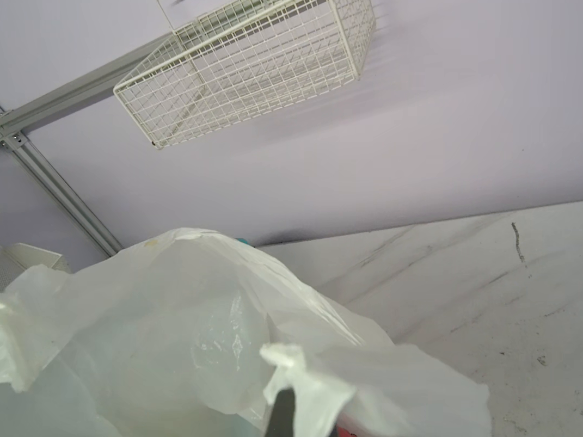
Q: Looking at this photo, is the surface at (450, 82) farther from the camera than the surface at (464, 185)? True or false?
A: false
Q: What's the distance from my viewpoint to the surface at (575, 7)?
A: Estimated at 0.383 metres.
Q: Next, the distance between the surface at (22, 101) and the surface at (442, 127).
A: Around 0.746 metres, point to point.
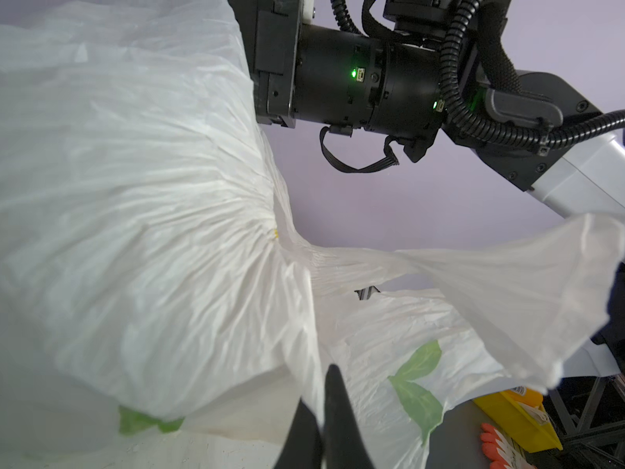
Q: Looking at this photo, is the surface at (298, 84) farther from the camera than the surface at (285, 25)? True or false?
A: true
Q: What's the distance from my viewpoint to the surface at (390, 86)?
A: Estimated at 0.163 metres.
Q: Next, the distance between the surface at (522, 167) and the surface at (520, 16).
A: Around 0.394 metres, point to point.
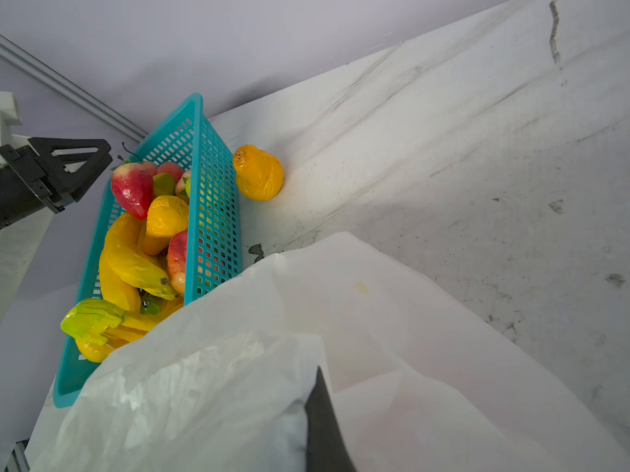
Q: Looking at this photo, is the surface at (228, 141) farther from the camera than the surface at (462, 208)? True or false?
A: true
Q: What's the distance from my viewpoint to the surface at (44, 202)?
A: Estimated at 0.297 metres.
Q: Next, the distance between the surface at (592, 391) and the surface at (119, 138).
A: Around 0.933 metres, point to point.
